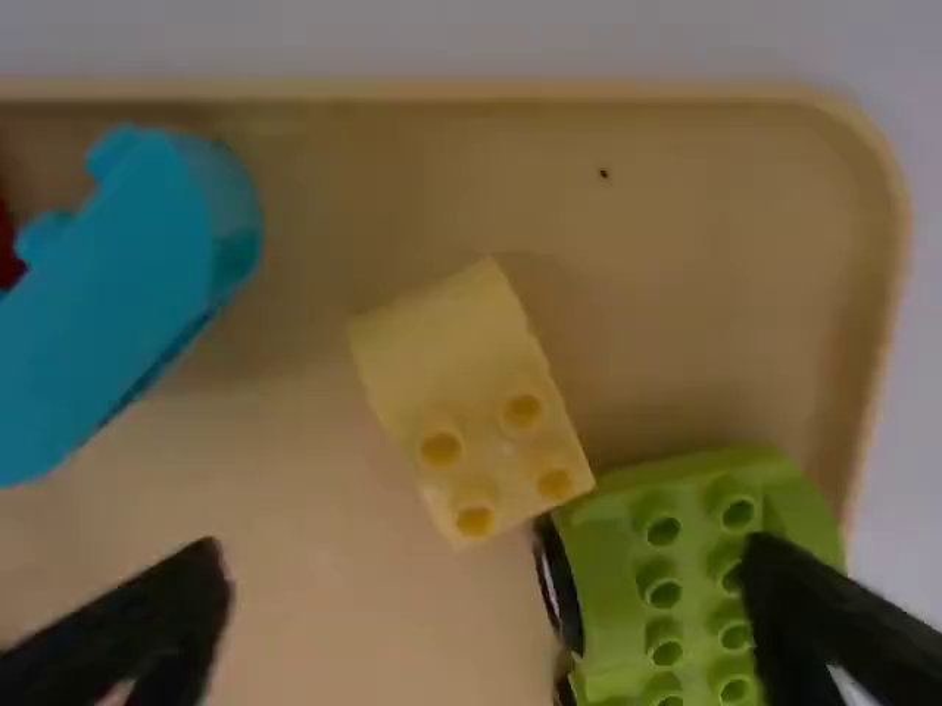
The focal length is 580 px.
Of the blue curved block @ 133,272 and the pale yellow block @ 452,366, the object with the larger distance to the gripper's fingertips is the blue curved block.
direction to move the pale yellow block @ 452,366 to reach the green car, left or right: right
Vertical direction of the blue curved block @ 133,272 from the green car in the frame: up
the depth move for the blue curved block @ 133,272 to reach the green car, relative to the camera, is farther
